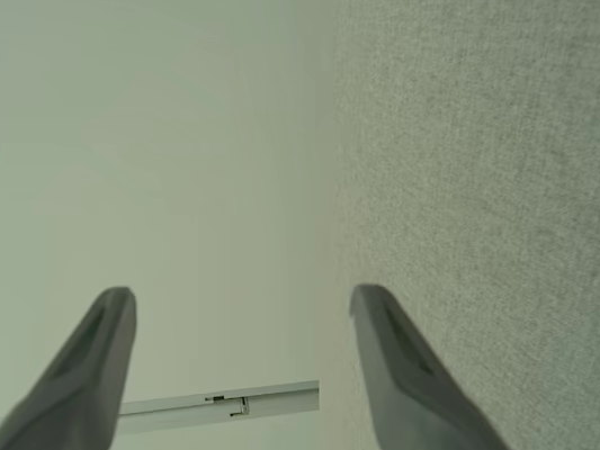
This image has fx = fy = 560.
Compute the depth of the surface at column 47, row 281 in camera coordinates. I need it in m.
approx. 0.58 m
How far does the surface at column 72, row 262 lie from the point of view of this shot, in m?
approx. 0.58 m
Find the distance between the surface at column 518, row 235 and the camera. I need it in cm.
approx. 17 cm
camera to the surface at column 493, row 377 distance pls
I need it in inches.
approx. 7 in
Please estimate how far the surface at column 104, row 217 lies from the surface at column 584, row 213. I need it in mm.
approx. 514 mm
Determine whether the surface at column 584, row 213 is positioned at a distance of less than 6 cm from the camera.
no
